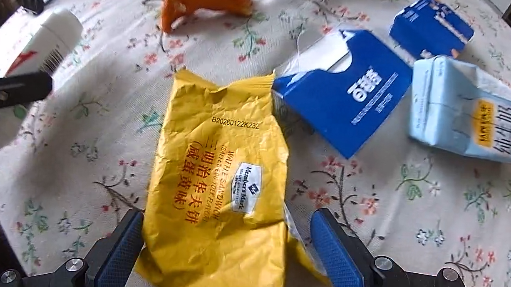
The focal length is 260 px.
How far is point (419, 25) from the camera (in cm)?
13.8
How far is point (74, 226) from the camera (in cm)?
11.9
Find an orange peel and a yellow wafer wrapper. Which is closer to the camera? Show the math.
Orange peel: pixel (207, 4), depth ≈ 16.1 cm
Yellow wafer wrapper: pixel (223, 185), depth ≈ 11.4 cm
Depths: 11.4 < 16.1
Closer: yellow wafer wrapper
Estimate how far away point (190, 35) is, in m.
0.166
